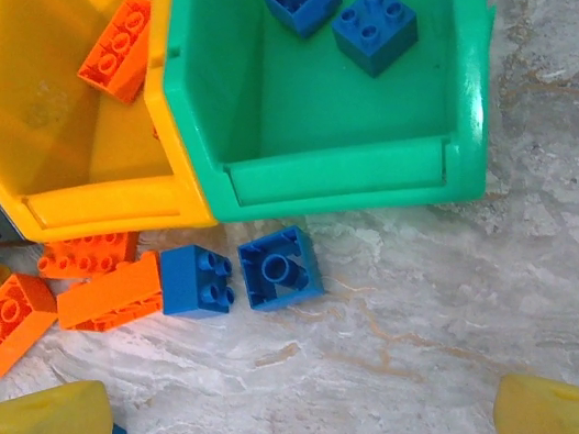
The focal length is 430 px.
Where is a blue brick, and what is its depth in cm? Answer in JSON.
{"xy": [376, 30], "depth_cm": 21.1}
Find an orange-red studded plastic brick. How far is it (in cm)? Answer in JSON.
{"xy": [88, 257], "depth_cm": 24.7}
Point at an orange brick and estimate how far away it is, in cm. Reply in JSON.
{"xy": [19, 312], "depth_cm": 24.6}
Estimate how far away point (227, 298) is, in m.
0.221
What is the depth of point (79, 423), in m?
0.082
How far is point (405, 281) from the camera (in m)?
0.201
